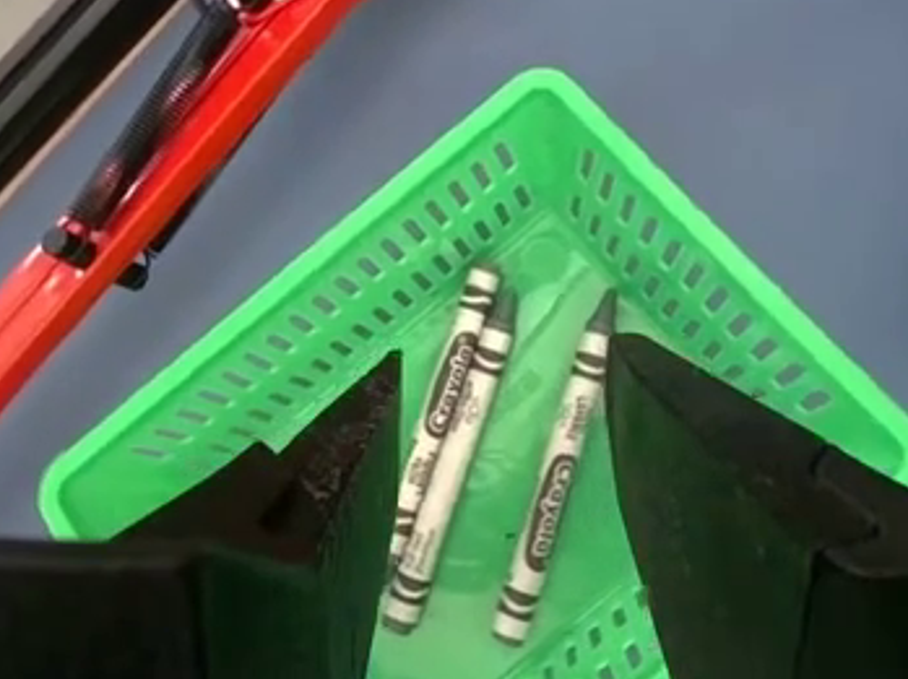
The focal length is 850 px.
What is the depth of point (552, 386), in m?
0.225
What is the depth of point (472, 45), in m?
0.259
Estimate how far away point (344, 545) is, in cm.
7.0
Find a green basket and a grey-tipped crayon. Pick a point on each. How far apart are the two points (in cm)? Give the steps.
Green basket: at (534, 193), depth ≈ 22.7 cm
Grey-tipped crayon: at (412, 576), depth ≈ 21.3 cm
Gap across the image ≈ 10.3 cm
Depth gap = 22.7 - 21.3 = 1.4 cm
Distance = √(gap across the image² + depth gap²) = √(10.3² + 1.4²) = 10.4 cm
